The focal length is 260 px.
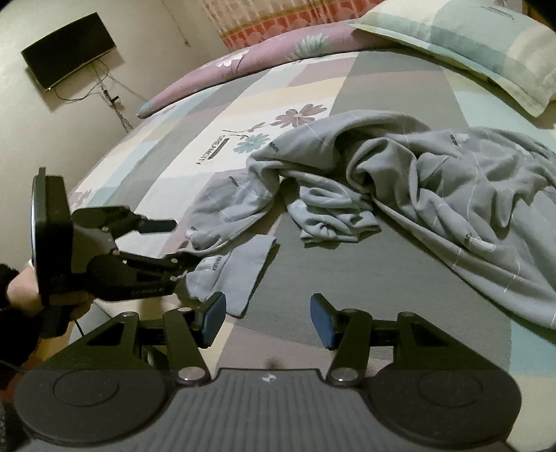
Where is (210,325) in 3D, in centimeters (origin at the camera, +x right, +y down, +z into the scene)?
(-2.5, 3.5, 9.9)

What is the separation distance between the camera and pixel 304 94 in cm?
54.0

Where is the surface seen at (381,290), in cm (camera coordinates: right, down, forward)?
(9.1, 4.3, 19.7)

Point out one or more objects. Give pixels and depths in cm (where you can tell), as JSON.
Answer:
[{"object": "garment", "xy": [451, 195], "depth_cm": 17.7}, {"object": "dark screen", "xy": [70, 48]}]

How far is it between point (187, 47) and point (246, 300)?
294.3 centimetres

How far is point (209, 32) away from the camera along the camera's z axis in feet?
7.063

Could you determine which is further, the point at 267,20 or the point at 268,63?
the point at 267,20

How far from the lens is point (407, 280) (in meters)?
0.192

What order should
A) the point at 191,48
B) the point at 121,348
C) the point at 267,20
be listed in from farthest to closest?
the point at 191,48 → the point at 267,20 → the point at 121,348

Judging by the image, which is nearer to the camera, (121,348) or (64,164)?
(121,348)

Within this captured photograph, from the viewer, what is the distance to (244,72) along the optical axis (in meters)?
0.924

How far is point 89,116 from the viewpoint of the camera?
146.8 centimetres

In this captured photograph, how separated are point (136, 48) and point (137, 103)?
590 mm

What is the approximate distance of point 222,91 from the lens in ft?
2.831

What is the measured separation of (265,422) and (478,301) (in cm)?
19.8

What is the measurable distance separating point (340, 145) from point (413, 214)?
9.4 cm

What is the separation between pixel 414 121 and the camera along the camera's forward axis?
204mm

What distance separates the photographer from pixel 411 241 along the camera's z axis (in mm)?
212
